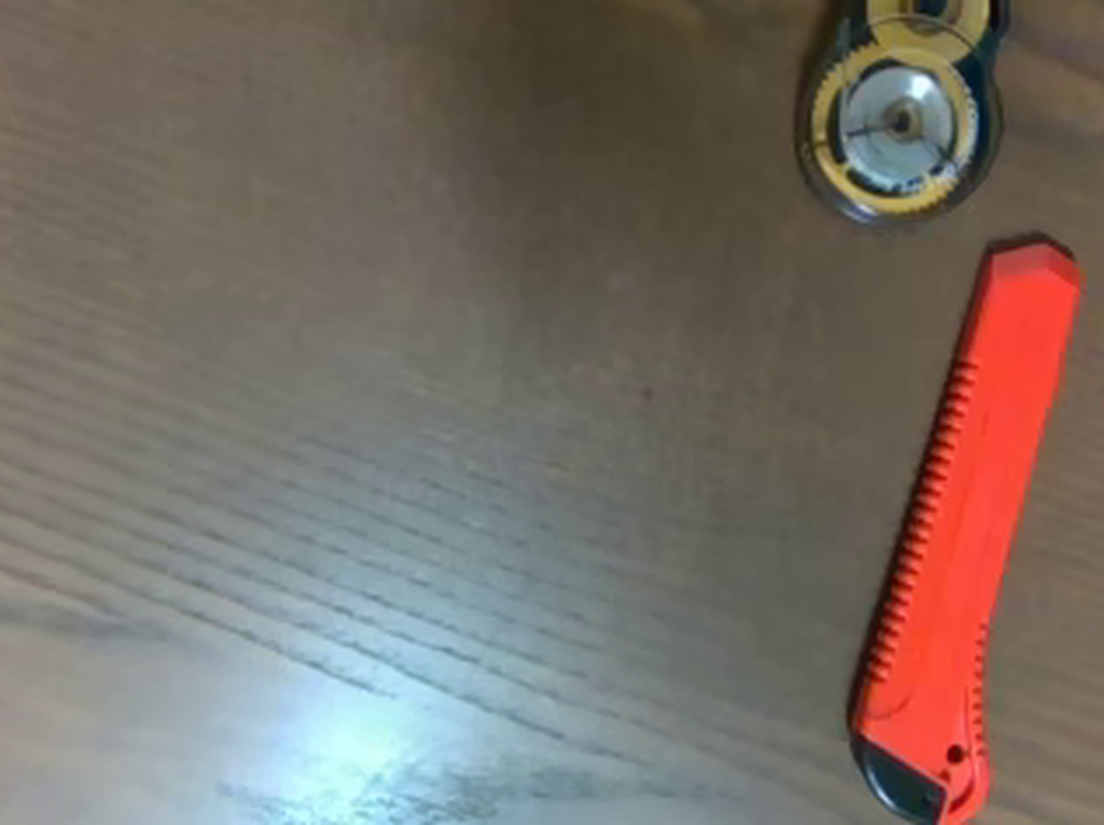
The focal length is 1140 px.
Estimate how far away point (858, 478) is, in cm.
28.8
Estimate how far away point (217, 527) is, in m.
0.280
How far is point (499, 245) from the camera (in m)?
0.275
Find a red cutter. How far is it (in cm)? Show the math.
Pixel: (917, 704)
Opposite edges: (907, 815), (1012, 250)
Apparent size = √((1012 − 907)² + (815 − 250)²) = 575 px
Physical size ≈ 14.3 cm
Distance = focal length × physical size / apparent size = 1140 × 14.3 / 575 = 28.4 cm
